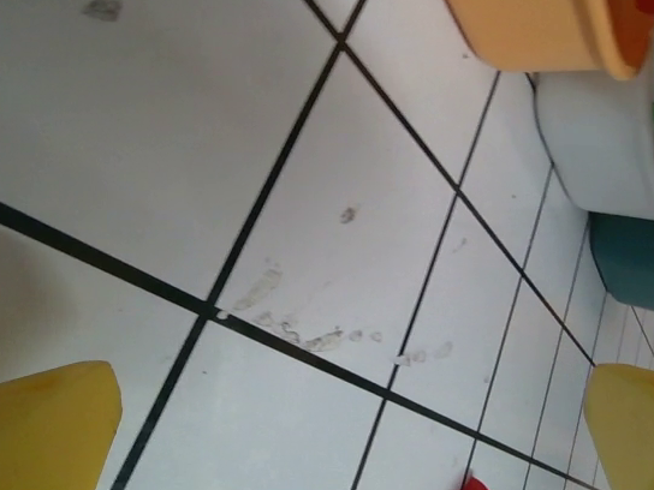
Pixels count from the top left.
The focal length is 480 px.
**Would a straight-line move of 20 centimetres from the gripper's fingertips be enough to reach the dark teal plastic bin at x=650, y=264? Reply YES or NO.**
NO

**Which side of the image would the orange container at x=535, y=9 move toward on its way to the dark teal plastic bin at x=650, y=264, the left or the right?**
Right

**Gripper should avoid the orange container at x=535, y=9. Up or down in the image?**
Down

